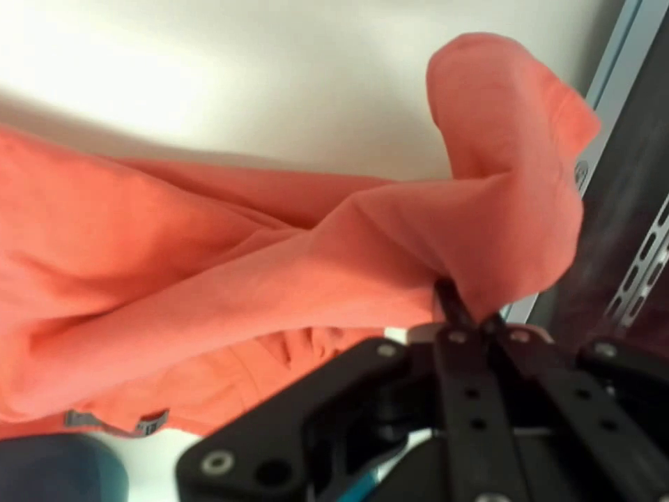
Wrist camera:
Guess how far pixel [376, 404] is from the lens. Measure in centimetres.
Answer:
11.9
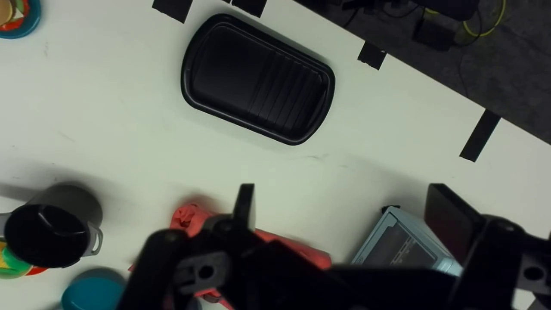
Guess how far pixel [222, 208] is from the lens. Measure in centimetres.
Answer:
61.5
